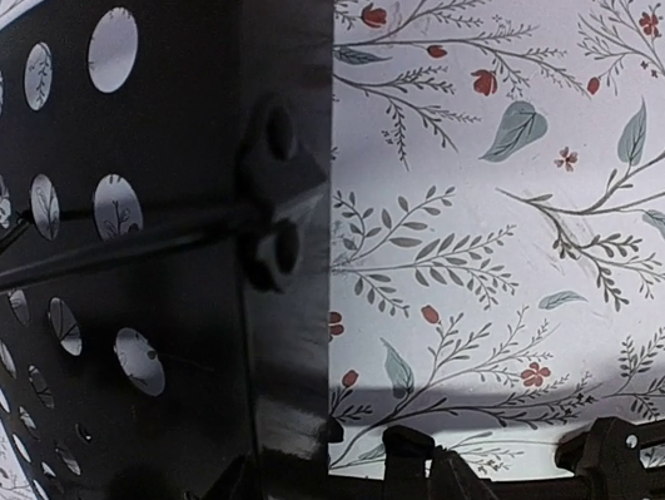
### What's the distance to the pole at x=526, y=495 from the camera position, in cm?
15.0 cm

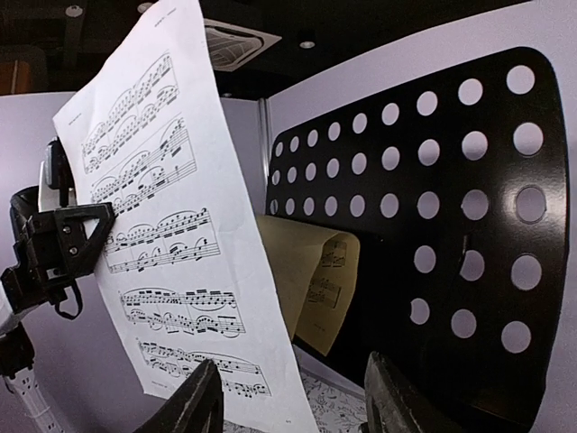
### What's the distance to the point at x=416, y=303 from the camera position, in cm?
22.8 cm

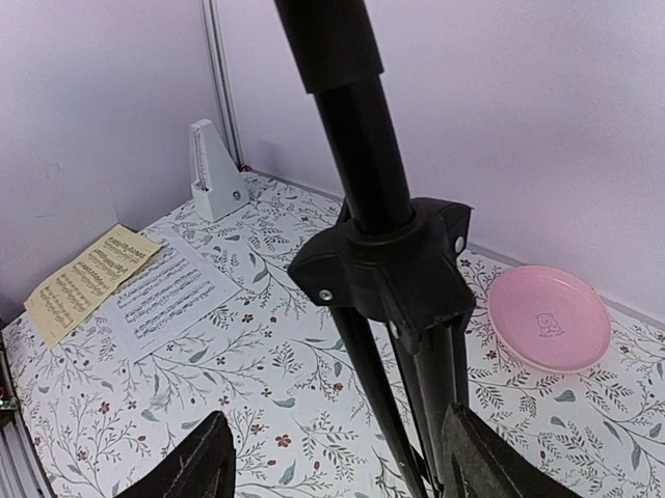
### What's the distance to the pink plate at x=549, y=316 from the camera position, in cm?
44.5 cm

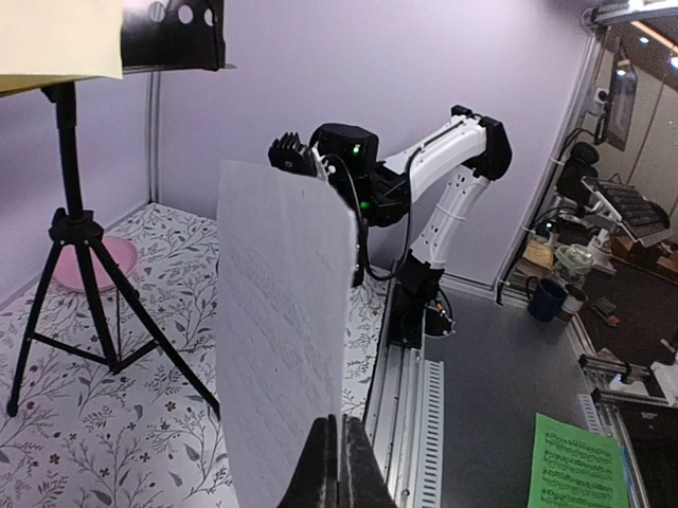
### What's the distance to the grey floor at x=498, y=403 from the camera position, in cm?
57.9 cm

